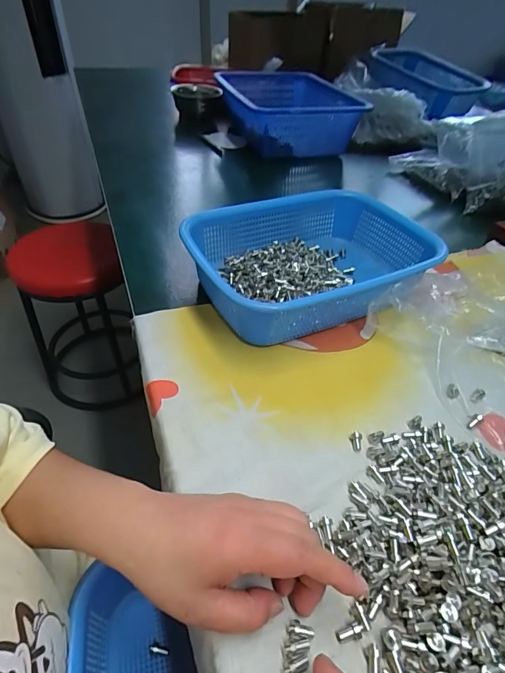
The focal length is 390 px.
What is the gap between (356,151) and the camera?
892 mm

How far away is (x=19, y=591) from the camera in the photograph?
0.22 meters

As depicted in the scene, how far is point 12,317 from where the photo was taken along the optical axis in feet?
6.66

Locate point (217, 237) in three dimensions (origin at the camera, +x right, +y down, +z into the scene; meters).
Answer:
(-0.045, -0.129, 0.504)

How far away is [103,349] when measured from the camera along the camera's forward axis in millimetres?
1506

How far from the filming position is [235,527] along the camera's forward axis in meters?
0.22

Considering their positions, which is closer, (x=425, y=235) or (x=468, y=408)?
(x=468, y=408)

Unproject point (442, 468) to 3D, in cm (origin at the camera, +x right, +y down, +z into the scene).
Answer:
(15.5, 10.8, 31.5)

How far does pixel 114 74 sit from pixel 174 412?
4.930 ft

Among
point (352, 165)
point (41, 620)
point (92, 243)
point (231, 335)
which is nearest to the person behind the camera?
point (41, 620)

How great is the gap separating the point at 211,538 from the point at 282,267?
13.30 inches

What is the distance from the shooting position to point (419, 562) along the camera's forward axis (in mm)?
259

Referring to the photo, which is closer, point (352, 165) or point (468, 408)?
point (468, 408)

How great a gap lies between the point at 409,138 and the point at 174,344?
2.617 ft

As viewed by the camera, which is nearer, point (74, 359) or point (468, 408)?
point (468, 408)

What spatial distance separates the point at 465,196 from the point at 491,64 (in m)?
2.05

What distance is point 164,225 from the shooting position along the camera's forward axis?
23.70 inches

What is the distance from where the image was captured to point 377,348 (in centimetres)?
42.3

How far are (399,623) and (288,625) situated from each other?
6.9cm

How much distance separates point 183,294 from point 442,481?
0.35 m

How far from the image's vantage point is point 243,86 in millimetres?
966

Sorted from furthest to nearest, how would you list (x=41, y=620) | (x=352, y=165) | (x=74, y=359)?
(x=74, y=359), (x=352, y=165), (x=41, y=620)

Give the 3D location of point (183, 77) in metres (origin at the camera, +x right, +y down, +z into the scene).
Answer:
(-0.214, -0.799, 1.194)
